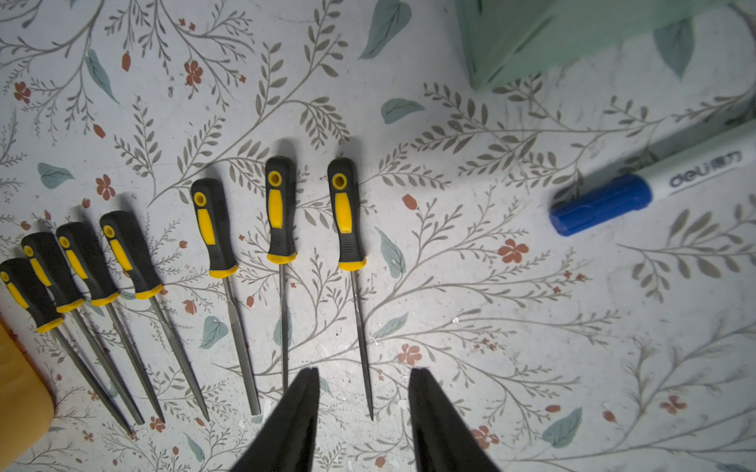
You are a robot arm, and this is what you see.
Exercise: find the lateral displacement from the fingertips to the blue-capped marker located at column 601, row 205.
Close to 4.5 in to the right.
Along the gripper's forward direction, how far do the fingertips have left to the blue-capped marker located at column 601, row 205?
2.3 in or so.
